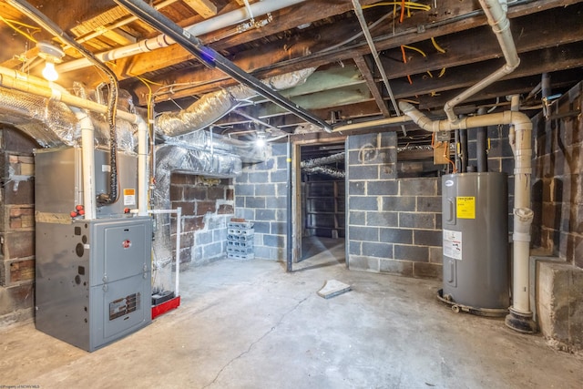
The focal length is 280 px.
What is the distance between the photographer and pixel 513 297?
7.58 ft

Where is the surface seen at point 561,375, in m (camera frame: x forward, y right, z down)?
(1.68, 1.63, 1.09)

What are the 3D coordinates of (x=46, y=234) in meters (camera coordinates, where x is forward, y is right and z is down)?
(2.19, -1.94, 0.32)

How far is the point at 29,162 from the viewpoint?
2.36m

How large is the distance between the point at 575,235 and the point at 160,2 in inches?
123

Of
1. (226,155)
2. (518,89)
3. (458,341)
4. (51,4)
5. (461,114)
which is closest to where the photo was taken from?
(51,4)

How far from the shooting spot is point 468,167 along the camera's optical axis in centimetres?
263

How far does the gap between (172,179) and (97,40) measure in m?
2.21

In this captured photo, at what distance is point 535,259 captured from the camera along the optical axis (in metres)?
2.28

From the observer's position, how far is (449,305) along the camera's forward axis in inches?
106

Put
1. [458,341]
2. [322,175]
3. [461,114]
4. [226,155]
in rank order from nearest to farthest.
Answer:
[458,341] → [461,114] → [226,155] → [322,175]

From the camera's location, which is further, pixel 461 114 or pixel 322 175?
pixel 322 175

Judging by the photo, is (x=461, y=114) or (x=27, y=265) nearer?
(x=27, y=265)

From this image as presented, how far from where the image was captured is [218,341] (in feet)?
6.80

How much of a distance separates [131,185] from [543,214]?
3.74m

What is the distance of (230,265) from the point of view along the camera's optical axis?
167 inches

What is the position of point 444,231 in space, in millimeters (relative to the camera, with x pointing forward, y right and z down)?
(2752, 1520, 370)

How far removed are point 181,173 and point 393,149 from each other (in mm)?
2956

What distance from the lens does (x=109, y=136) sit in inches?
84.5

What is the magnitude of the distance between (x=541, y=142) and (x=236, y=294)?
3.45 metres

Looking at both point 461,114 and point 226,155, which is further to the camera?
point 226,155

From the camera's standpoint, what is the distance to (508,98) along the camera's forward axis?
261 centimetres

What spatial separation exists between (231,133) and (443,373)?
3585 mm
